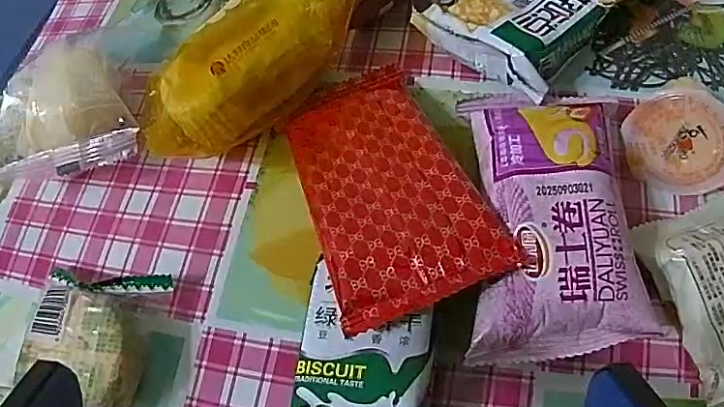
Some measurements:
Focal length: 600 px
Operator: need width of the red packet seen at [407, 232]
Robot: Around 54 mm.
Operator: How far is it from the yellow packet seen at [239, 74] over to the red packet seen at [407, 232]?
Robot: Around 91 mm.
